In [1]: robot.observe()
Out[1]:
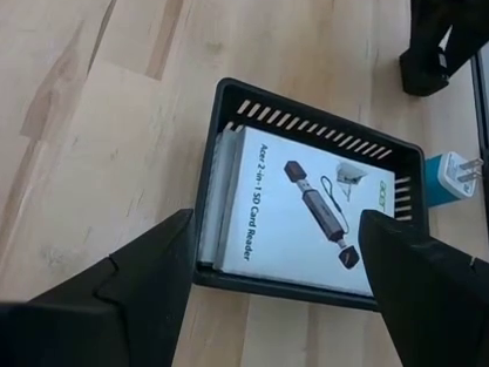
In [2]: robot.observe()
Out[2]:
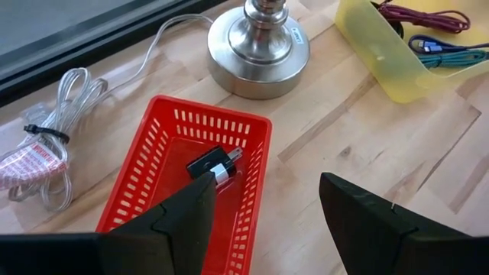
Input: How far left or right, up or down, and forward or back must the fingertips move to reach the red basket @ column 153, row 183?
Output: Left: 98 mm, down: 62 mm and forward: 106 mm
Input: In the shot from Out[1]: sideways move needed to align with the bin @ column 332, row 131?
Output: Right: 45 mm
